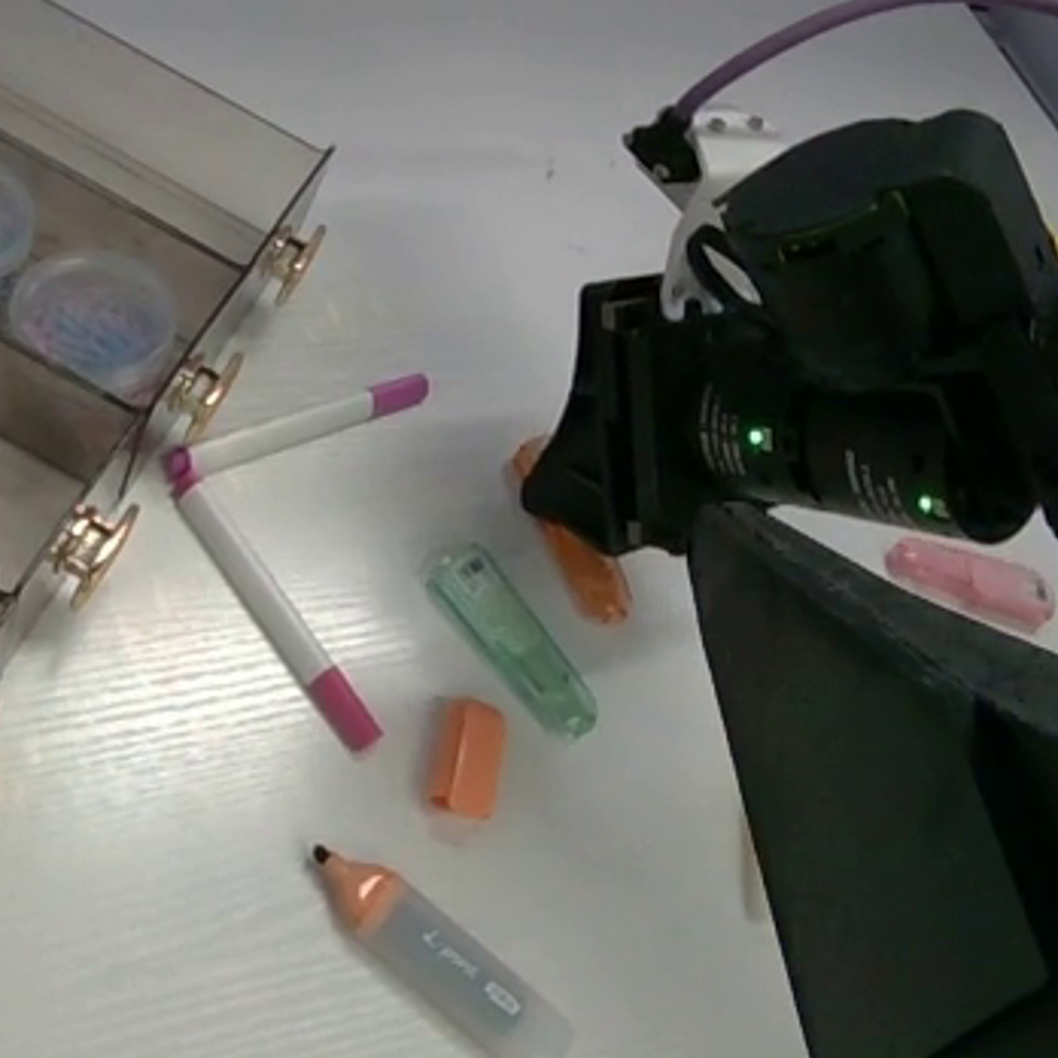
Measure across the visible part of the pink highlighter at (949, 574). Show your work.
Physical size ≈ 8.7 cm
Edges: (886, 553), (1053, 609)
Size in the image = √((1053 - 886)² + (609 - 553)²) = 176 px
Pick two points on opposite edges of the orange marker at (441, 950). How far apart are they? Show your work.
Physical size ≈ 2.4 cm
Edges: (411, 987), (460, 929)
Size in the image = √((460 - 411)² + (987 - 929)²) = 76 px
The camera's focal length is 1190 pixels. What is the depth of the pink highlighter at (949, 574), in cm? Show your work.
Depth = focal length · physical size / size in the image = 1190 · 8.7 / 176 = 58.8 cm
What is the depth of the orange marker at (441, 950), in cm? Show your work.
Depth = focal length · physical size / size in the image = 1190 · 2.4 / 76 = 37.6 cm
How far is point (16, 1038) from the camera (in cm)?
34.4
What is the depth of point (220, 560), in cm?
44.5
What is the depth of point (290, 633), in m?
0.43
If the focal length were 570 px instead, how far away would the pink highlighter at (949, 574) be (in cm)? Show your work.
Depth = focal length · physical size / size in the image = 570 · 8.7 / 176 = 28.2 cm
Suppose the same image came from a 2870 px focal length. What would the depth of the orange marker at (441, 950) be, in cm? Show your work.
Depth = focal length · physical size / size in the image = 2870 · 2.4 / 76 = 90.6 cm
